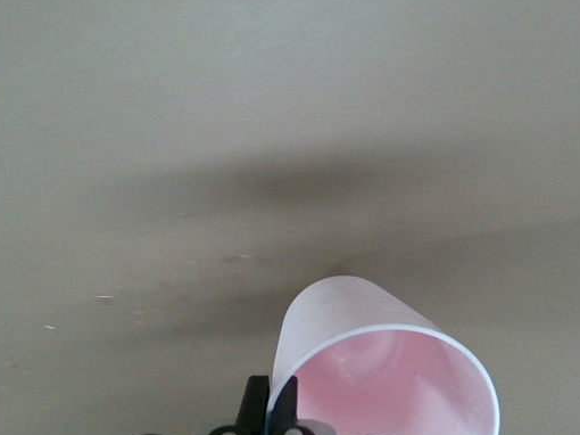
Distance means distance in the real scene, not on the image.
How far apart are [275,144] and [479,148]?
117 mm

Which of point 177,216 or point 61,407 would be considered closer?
point 177,216

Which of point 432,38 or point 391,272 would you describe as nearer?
point 432,38

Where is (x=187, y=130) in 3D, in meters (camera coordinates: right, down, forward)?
(-0.057, -0.049, 0.250)

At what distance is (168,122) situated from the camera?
24.9 cm

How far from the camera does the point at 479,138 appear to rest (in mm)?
252

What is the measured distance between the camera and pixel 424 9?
23.5 centimetres

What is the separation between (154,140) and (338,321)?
0.159 metres

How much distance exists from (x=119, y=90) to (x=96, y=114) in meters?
0.019

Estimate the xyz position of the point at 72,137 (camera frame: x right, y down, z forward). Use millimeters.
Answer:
(-122, -45, 250)

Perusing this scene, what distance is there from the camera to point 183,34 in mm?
237

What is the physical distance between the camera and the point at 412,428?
0.571 ft

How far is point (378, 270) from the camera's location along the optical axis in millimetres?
272

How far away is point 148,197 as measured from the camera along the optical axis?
25.9 cm

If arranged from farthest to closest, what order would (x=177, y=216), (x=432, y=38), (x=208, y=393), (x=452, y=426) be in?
(x=208, y=393) → (x=177, y=216) → (x=432, y=38) → (x=452, y=426)

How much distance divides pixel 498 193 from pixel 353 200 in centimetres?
8.7

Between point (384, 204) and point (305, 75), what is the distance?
0.086 metres

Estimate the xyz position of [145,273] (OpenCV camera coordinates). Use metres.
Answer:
(-0.089, 0.035, 0.271)

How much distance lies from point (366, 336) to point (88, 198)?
0.581 feet

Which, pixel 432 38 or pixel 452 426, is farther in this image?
pixel 432 38

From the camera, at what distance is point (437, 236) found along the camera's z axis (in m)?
0.267

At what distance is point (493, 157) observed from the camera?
10.02 inches

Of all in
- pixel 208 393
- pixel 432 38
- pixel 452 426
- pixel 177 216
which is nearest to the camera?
pixel 452 426
